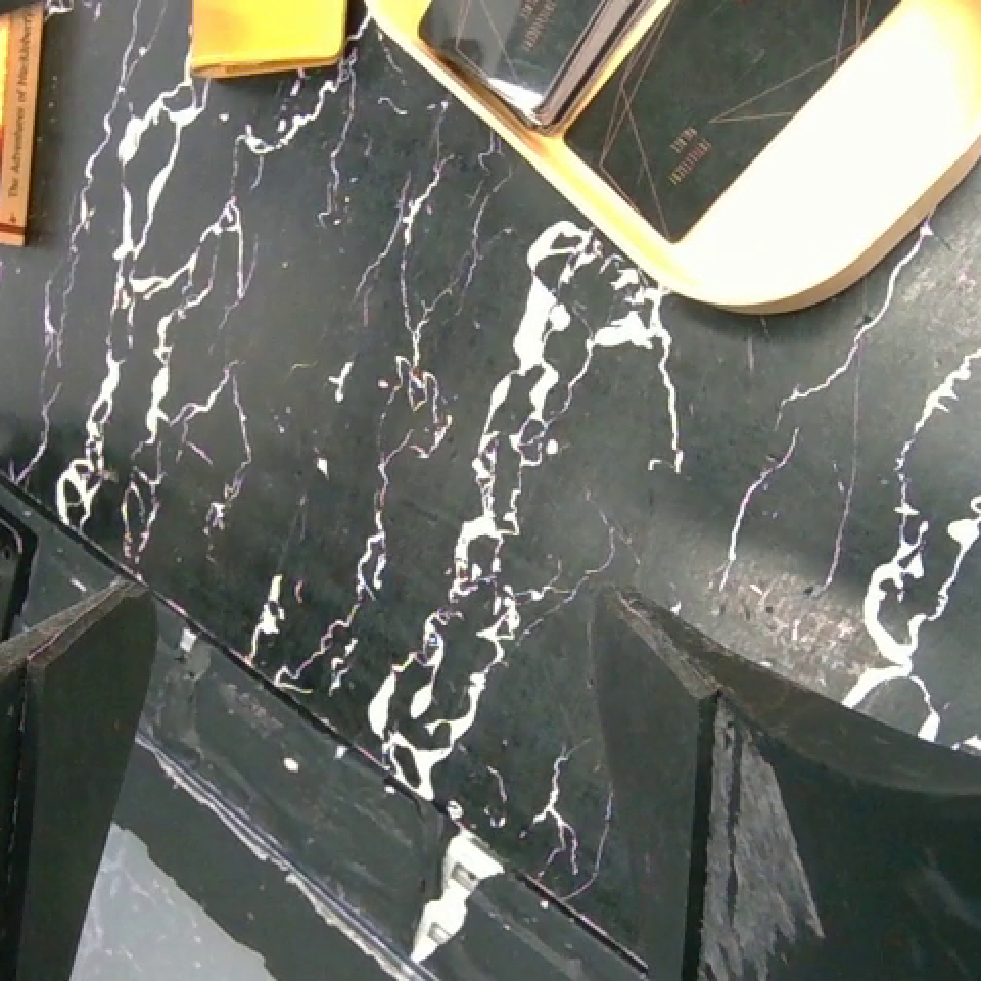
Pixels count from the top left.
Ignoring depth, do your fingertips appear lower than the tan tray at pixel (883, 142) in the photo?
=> Yes
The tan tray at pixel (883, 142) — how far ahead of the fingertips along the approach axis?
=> 5.5 in
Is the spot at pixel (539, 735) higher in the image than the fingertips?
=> No
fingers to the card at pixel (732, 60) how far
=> 8.1 in
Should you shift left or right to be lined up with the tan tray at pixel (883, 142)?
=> Right
